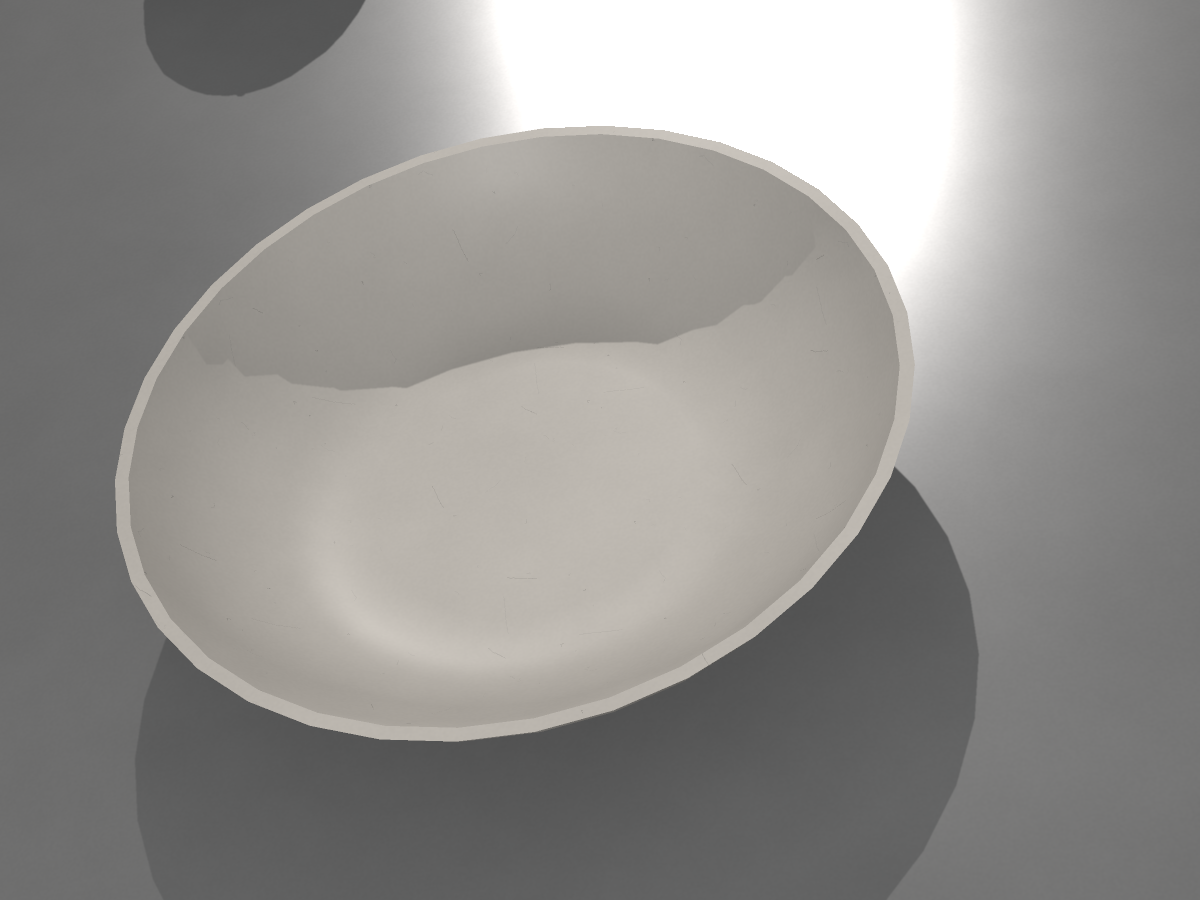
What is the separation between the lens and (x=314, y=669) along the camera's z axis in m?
0.44

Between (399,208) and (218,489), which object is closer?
(218,489)

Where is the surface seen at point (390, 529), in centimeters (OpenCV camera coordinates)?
(-4.5, 1.7, 47.2)

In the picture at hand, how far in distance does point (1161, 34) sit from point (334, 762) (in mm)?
269

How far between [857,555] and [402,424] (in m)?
0.11

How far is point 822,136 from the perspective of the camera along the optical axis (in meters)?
0.53

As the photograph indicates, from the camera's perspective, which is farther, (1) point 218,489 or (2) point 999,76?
(2) point 999,76

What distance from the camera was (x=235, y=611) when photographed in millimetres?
447

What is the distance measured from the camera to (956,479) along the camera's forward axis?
0.45m

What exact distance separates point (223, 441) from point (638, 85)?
153 millimetres

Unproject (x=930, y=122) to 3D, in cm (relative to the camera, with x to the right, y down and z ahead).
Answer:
(8.0, -8.0, 52.9)

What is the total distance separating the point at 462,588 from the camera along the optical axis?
457 mm

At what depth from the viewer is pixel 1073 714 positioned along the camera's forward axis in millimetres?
412

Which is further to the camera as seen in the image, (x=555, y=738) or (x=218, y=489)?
(x=218, y=489)

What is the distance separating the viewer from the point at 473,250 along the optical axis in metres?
0.51

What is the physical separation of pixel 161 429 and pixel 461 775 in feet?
0.35

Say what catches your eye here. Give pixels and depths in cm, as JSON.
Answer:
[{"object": "bowl", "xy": [514, 433], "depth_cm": 48.3}]

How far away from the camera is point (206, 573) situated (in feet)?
1.49
